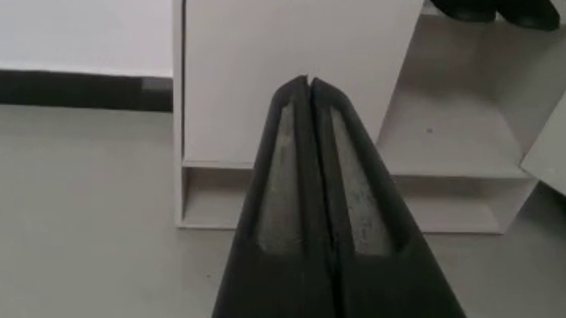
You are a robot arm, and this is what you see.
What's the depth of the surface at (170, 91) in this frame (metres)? About 0.722 m.
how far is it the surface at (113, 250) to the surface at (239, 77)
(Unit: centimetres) About 27.2 cm.
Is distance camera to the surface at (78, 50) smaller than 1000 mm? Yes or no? Yes.
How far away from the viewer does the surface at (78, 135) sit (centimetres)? About 69.4 cm.
